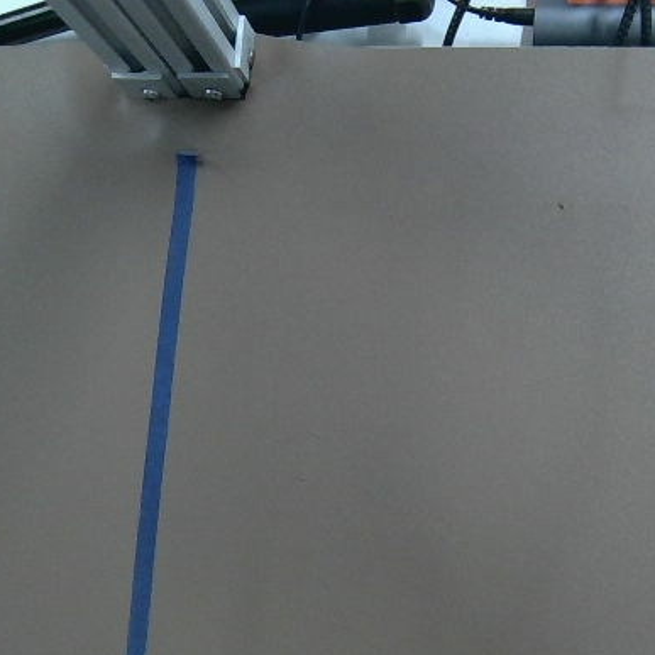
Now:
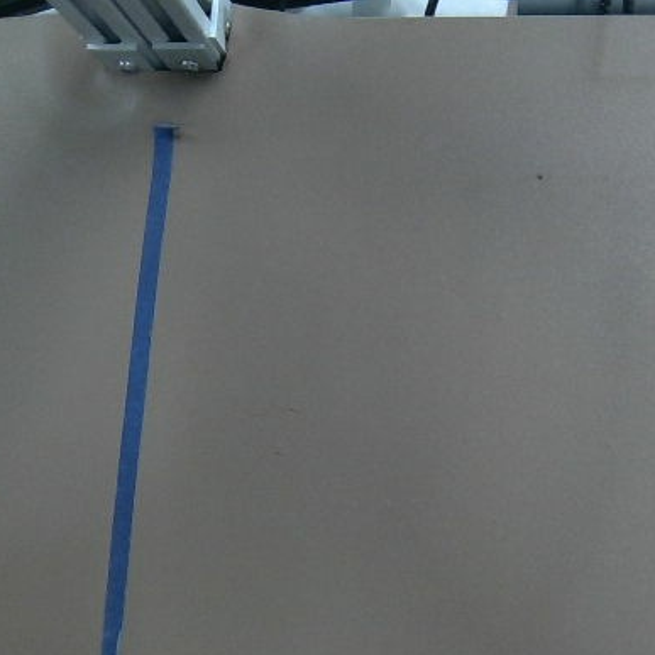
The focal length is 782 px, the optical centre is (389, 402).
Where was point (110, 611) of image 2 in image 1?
[134, 637]
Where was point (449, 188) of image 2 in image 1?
[470, 216]
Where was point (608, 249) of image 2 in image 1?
[628, 277]
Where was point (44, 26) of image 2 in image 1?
[67, 53]
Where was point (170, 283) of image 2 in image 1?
[193, 309]
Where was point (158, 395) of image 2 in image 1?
[181, 420]
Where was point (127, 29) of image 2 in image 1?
[152, 58]
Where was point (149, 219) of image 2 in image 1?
[172, 245]
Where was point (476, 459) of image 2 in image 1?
[499, 485]
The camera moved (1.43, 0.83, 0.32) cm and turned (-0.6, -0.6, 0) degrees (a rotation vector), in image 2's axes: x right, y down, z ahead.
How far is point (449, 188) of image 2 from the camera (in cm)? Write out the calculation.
In image 1: (470, 216)
Lens distortion: small
Corrected for the turn = (470, 216) rotated by (0.6, 0.6, 0) degrees = (479, 207)
Disparity in x = 479 - 449 = 30 px
Pixels from centre = 479 - 389 = 90 px
Depth = (focal length * move right - pixels from centre * move ahead) / disparity = (782 * 1.43 - 90 * 0.32) / 30 = (1118.26 - 28.8) / 30 = 1089.46 / 30 = 36.3 cm
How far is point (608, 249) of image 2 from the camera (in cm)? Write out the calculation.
In image 1: (628, 277)
Lens distortion: small
Corrected for the turn = (628, 277) rotated by (0.6, 0.6, 0) degrees = (637, 268)
Disparity in x = 637 - 608 = 29 px
Pixels from centre = 637 - 389 = 248 px
Depth = (focal length * move right - pixels from centre * move ahead) / disparity = (782 * 1.43 - 248 * 0.32) / 29 = (1118.26 - 79.36) / 29 = 1038.9 / 29 = 35.8 cm
